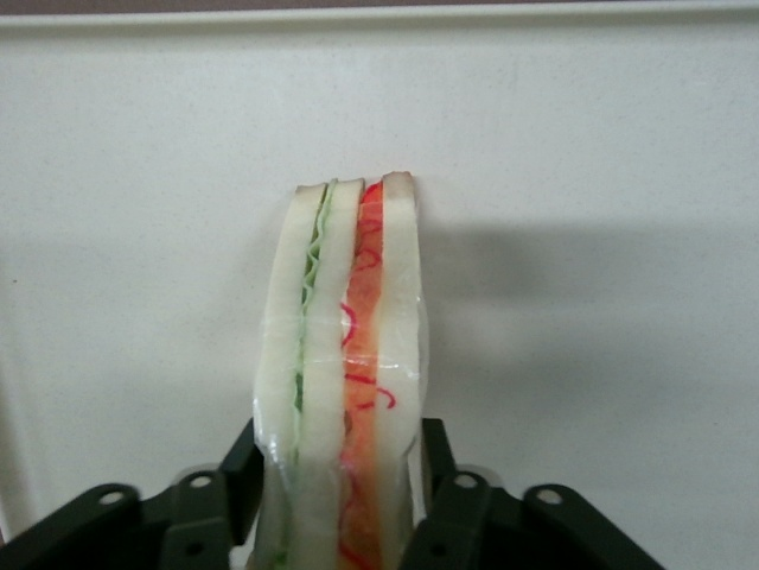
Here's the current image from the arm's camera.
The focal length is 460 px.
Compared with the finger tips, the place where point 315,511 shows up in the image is lower.
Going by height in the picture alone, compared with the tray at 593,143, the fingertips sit lower.
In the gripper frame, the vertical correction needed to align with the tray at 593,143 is 10.5 centimeters up.
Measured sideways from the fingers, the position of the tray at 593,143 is 9.1 centimeters right.
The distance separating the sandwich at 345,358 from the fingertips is 5.0 centimeters.
